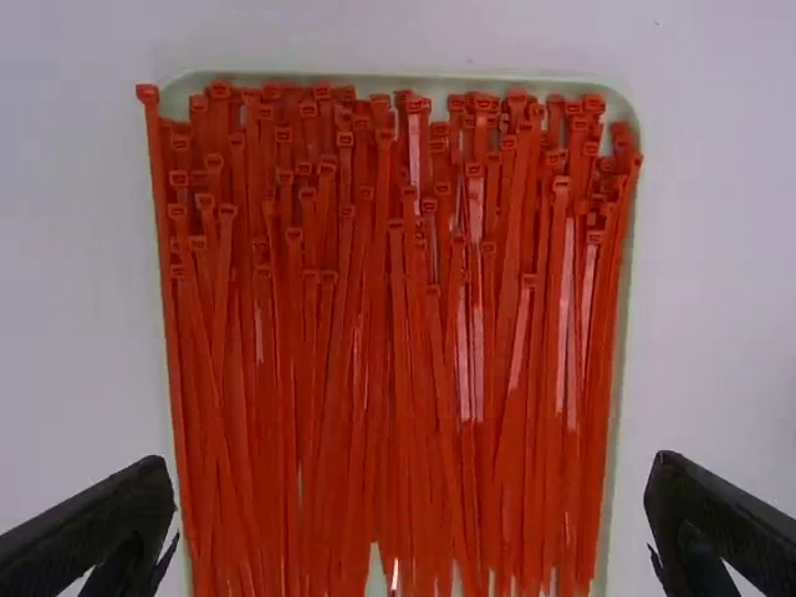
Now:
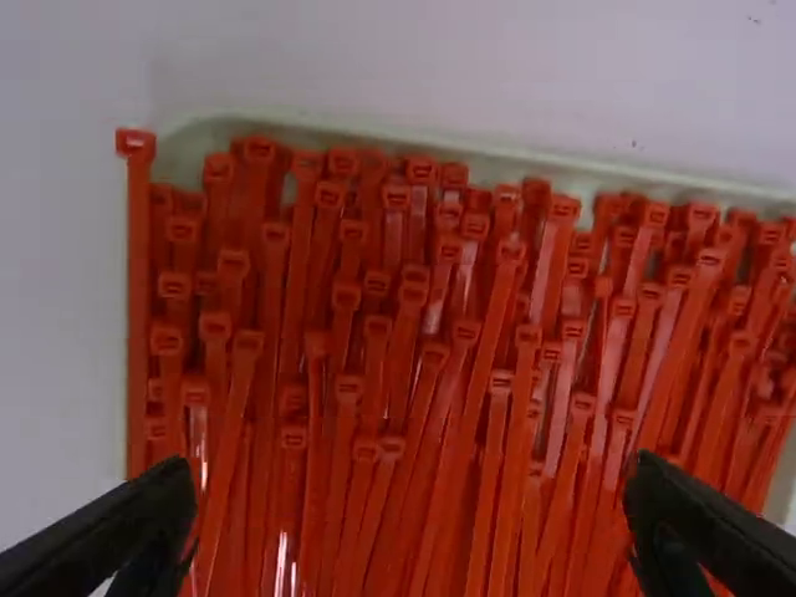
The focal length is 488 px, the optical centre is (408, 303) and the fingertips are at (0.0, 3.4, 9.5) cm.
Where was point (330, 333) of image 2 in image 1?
[278, 201]
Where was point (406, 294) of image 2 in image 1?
[322, 171]
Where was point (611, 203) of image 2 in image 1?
[456, 99]
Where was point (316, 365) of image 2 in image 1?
[271, 222]
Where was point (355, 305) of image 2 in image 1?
[290, 181]
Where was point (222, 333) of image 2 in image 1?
[210, 204]
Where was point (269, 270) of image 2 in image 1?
[235, 165]
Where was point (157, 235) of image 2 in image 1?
[166, 149]
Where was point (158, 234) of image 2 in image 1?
[166, 148]
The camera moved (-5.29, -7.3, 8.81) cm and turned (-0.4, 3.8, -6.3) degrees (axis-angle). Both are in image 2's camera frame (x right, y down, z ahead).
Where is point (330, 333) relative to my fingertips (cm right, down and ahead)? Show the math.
Match in image 1: (278, 201)
Lens distortion: small
Without the rotation = (278, 201) rotated by (0.4, -3.8, 6.3) degrees = (255, 180)
Disparity in y = 180 − 333 = -153 px
Pixels from centre = 180 − 303 = -123 px
Depth = (focal length × move down − pixels from centre × move ahead) / disparity = (488 × (-7.3) − (-123) × 8.81) / (-153) = (-3562.4 − (-1083.63)) / (-153) = -2478.77 / (-153) = 16.2 cm
Right of the camera = (x − centre x) × depth / focal length = (330 − 408) × 16.2 / 488 = -2.6 cm
Down from the camera = (y − centre y) × depth / focal length = (333 − 303) × 16.2 / 488 = 1.0 cm
From the fingertips = (right, down, depth) − fingertips = (-2.6, 1.0, 16.2) − (0.0, 3.4, 9.5) = (-2.6, -2.4, 6.7) cm
If I closed now, would that point be between the fingertips? no
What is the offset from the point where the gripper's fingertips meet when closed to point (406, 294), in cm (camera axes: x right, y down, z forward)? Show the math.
Match in image 1: (322, 171)
Lens distortion: small
Without the rotation = (322, 171) rotated by (0.4, -3.8, 6.3) degrees = (304, 155)
Disparity in y = 155 − 294 = -139 px
Pixels from centre = 155 − 303 = -148 px
Depth = (focal length × move down − pixels from centre × move ahead) / disparity = (488 × (-7.3) − (-148) × 8.81) / (-139) = (-3562.4 − (-1303.88)) / (-139) = -2258.52 / (-139) = 16.2 cm
Right of the camera = (x − centre x) × depth / focal length = (406 − 408) × 16.2 / 488 = -0.1 cm
Down from the camera = (y − centre y) × depth / focal length = (294 − 303) × 16.2 / 488 = -0.3 cm
From the fingertips = (right, down, depth) − fingertips = (-0.1, -0.3, 16.2) − (0.0, 3.4, 9.5) = (-0.1, -3.7, 6.7) cm
If I closed now, would that point be between the fingertips? no
